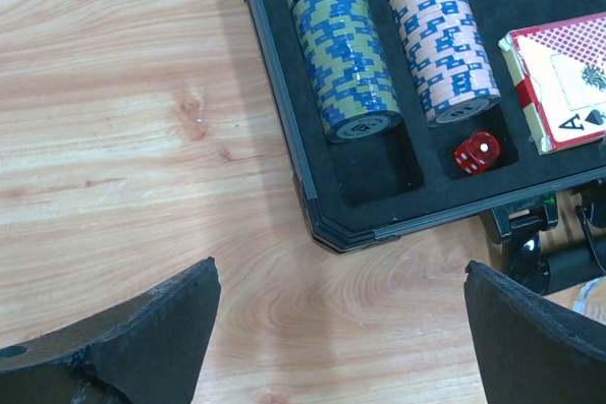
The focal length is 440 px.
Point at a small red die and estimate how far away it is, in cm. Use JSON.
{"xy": [477, 154], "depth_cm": 22.6}
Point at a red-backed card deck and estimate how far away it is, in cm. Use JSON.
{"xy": [600, 85], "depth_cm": 22.7}
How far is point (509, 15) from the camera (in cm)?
23.5
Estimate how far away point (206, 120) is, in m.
0.26
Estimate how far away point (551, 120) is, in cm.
21.9
